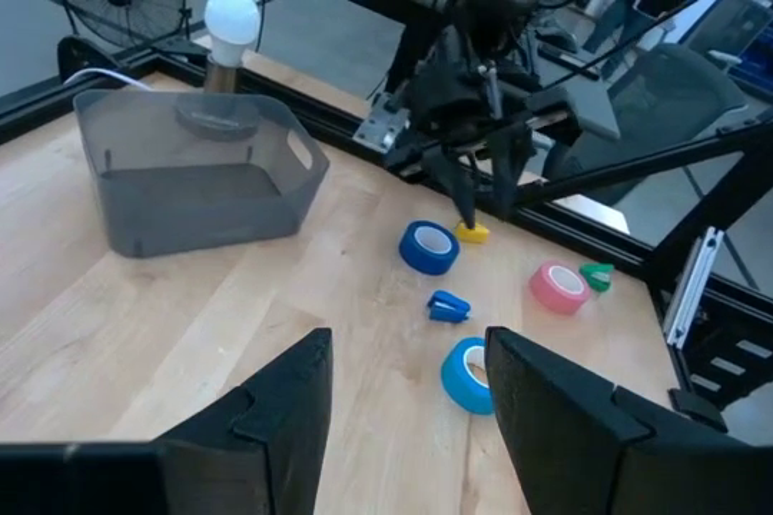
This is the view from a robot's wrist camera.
1. how wide would u say the pink tape roll at pixel (558, 288) is
Report lengths in inches. Reply in plain English.
2.3 inches, roughly.
2. Give me the depth of the blue tape roll at pixel (467, 391). Report lengths in inches. Reply in plain English.
Somewhere near 14.8 inches.
3. The pink tape roll at pixel (558, 288) — depth, in inches? Reply in plain English.
About 19.8 inches from the camera.
